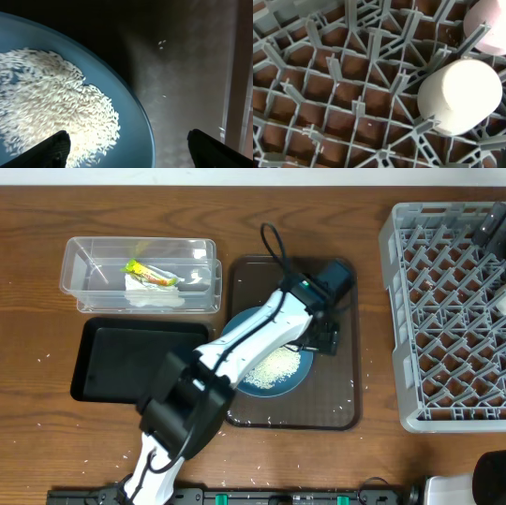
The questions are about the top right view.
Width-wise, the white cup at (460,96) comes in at 8.0 cm.
